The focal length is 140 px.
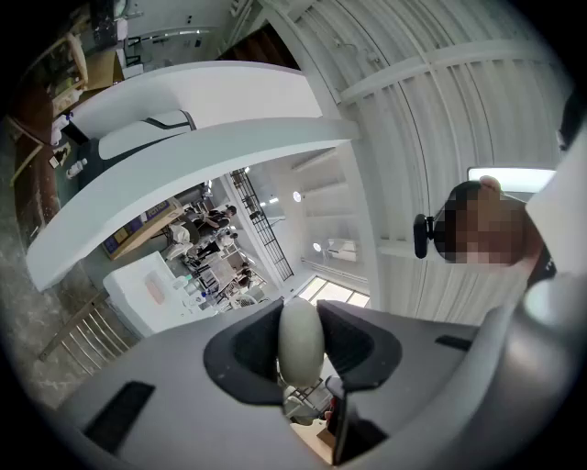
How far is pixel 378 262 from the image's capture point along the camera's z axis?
1.807 meters

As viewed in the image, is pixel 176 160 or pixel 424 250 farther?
pixel 176 160

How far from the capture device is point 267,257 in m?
6.808

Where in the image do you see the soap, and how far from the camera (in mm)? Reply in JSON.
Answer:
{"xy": [301, 337], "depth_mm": 81}

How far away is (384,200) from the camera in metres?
1.549

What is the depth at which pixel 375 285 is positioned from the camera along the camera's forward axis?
2.008 metres

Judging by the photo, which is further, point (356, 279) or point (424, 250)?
point (356, 279)

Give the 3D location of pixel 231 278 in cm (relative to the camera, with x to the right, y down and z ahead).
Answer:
(-146.8, 101.9, 300.7)

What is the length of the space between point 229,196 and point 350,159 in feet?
17.956

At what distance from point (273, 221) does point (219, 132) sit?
6457 millimetres

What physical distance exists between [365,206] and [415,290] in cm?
160.9

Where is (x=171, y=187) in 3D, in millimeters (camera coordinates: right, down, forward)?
(-584, -224, 512)

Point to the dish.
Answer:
[154, 289]

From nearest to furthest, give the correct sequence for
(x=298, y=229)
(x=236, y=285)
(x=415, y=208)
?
(x=415, y=208) → (x=236, y=285) → (x=298, y=229)

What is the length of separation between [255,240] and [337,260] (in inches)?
166.23

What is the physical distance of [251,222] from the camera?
6.241m

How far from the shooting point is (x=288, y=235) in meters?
7.418

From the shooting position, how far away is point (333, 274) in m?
6.563

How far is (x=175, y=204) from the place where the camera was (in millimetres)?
831
